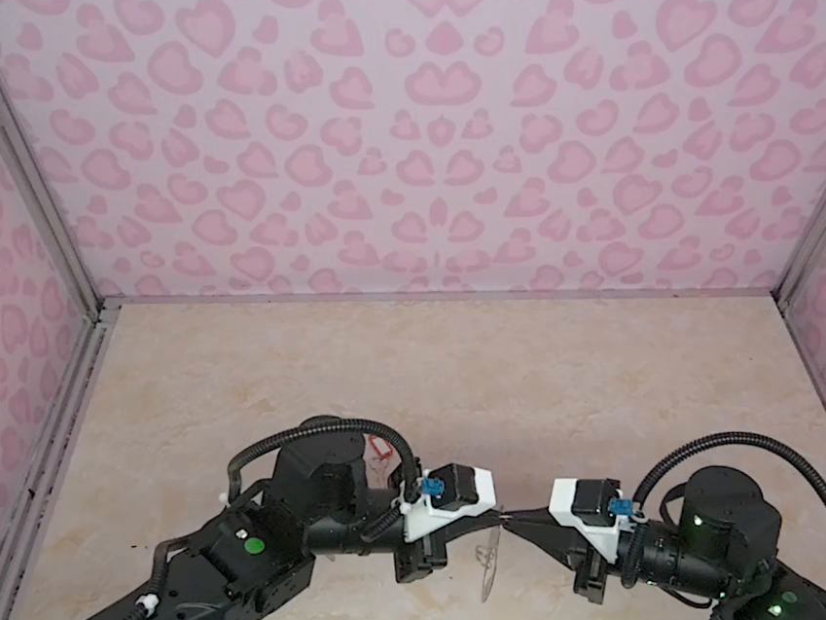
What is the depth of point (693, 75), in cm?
96.6
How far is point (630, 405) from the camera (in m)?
1.086
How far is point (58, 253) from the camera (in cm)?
115.9
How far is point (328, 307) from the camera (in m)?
1.224
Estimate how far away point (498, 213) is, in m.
1.136
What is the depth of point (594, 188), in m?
1.104
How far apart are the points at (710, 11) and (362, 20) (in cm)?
43.4
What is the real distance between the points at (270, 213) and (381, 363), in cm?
29.0
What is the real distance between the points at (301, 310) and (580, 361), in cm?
46.3
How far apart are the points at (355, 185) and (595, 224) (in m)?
0.383
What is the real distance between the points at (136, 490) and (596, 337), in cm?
73.8
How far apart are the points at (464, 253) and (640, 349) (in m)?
0.322
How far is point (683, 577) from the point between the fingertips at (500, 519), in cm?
16.5
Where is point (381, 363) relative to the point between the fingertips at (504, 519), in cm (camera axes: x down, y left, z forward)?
-14.8, 13.0, 44.4
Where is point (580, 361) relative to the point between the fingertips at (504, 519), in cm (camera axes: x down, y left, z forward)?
-15.1, -18.3, 44.5
